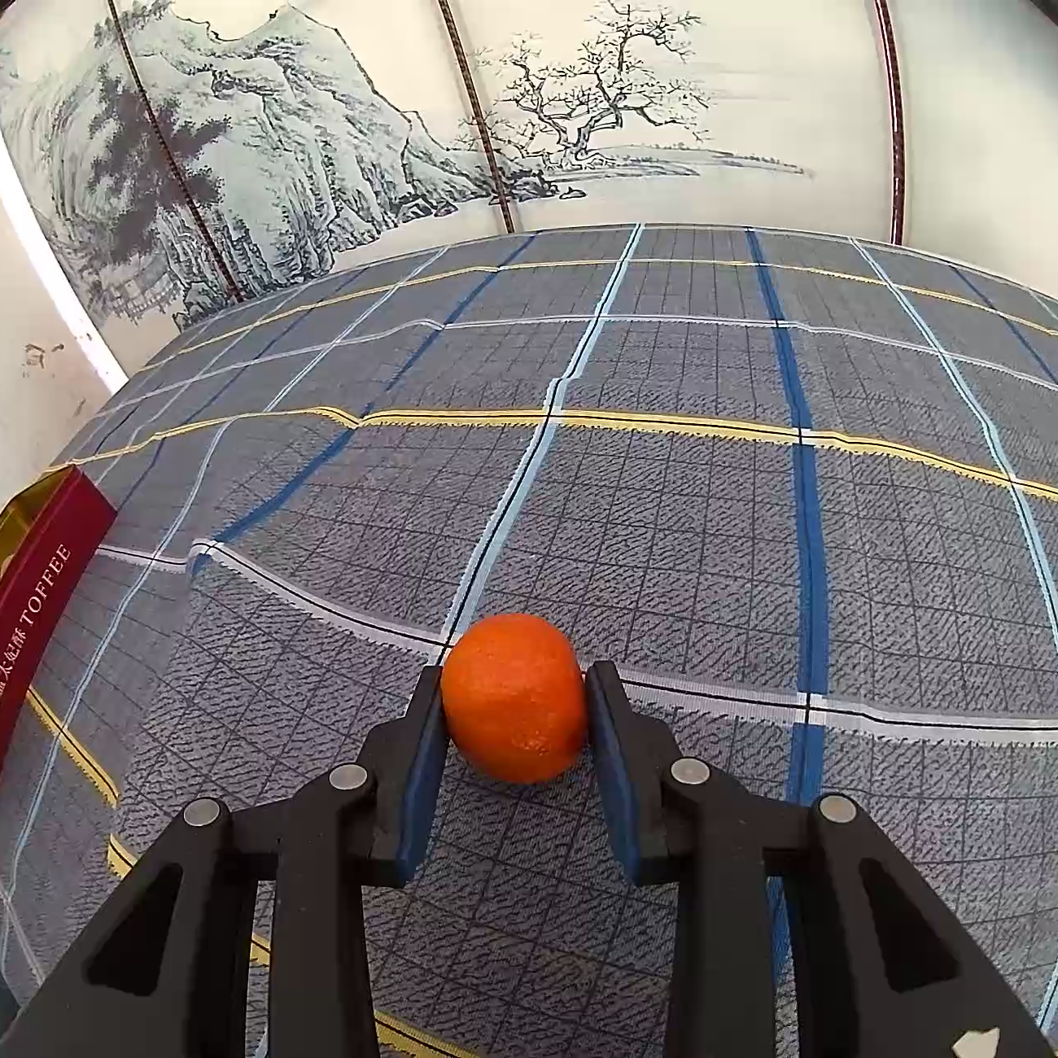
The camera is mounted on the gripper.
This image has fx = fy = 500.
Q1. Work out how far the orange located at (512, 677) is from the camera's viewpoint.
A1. 99 millimetres

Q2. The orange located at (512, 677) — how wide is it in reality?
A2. 30 millimetres

